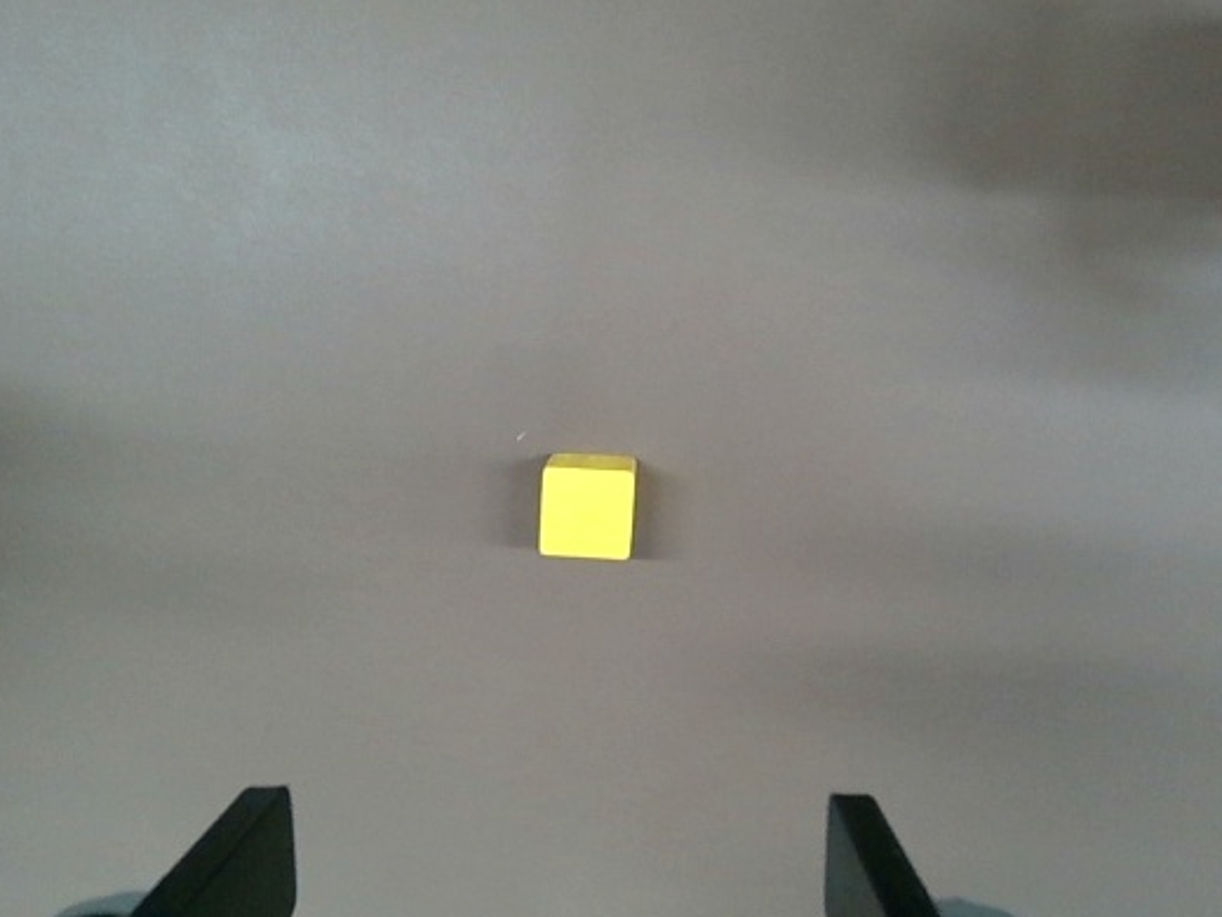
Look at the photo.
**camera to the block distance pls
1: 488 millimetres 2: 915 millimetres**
1

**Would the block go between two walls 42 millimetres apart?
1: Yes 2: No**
2

